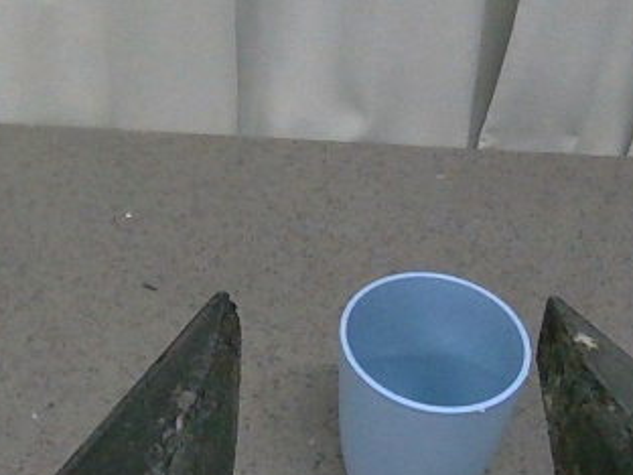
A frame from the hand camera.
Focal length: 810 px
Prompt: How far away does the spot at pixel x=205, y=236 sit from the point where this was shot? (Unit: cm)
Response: 55.3 centimeters

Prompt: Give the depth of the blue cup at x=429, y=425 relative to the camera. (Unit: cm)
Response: 31.7 centimeters

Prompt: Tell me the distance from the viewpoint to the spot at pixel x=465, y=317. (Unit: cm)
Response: 37.8 centimeters

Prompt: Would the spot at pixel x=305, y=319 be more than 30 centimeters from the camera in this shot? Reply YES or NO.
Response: YES

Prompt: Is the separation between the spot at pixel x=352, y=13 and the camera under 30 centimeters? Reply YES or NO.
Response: NO

